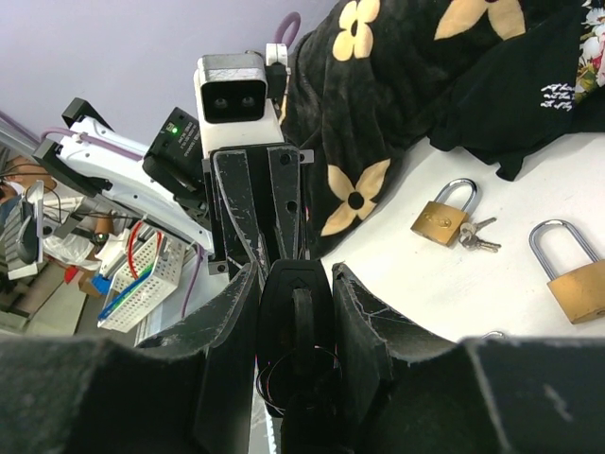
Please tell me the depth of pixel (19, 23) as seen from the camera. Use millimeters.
631 mm
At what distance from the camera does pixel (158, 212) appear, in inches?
21.6 in
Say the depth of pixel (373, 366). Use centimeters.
3.3 cm
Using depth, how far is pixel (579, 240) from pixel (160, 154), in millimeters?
415 mm
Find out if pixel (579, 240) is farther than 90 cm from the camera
no
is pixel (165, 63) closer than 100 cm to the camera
yes
